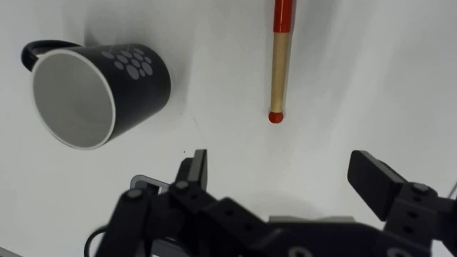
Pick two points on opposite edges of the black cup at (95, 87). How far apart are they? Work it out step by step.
Physical span ≈ 8.4 cm
Edges: (93, 148), (97, 46)
Span in pixels = √((97 - 93)² + (148 - 46)²) = 102 px
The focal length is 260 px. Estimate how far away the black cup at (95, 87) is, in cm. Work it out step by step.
Distance = focal length · physical span / span in pixels = 260 · 8.4 / 102 = 21.4 cm
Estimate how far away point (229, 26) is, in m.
0.252
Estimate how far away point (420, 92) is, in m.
0.231
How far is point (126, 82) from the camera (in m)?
0.212
